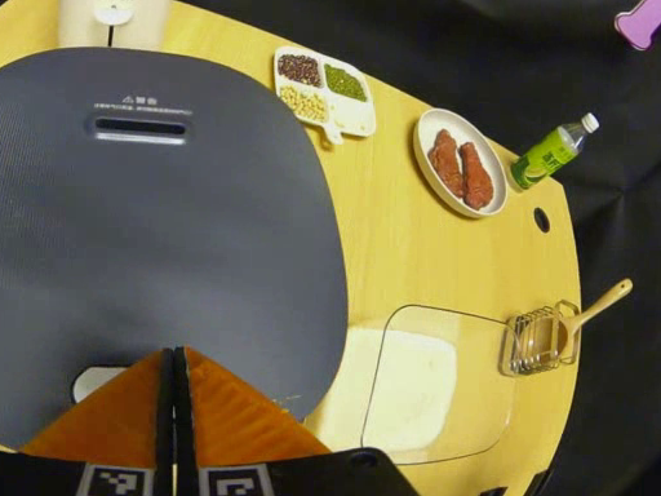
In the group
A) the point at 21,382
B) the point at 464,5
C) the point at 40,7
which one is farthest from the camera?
the point at 464,5

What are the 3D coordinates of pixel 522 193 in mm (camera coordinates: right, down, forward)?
(351, -89, 679)

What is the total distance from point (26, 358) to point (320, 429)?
281 millimetres

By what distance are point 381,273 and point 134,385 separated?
0.353m

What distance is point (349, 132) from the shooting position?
49.6 centimetres

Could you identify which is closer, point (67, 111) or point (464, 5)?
point (67, 111)

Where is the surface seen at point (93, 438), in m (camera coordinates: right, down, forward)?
(-0.052, 0.057, 0.081)

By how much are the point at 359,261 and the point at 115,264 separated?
315 mm

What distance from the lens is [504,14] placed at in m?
0.581

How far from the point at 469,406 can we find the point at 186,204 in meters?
0.439

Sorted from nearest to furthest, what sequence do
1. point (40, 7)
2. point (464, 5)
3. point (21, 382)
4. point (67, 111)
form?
1. point (21, 382)
2. point (67, 111)
3. point (40, 7)
4. point (464, 5)

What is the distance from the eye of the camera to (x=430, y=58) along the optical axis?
0.688 meters

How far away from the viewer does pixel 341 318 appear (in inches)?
7.21

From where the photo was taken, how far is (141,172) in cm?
15.8

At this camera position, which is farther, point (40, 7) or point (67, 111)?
point (40, 7)

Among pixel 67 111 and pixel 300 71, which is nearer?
pixel 67 111

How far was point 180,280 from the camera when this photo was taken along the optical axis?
0.153m

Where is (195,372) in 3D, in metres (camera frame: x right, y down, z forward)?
(-0.040, 0.047, 0.124)

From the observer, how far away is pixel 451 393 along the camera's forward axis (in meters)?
0.435

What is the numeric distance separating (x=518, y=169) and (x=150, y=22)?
0.610 meters

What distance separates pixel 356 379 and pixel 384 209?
0.219 meters

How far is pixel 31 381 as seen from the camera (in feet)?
0.370

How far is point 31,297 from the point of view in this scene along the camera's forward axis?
0.397 feet
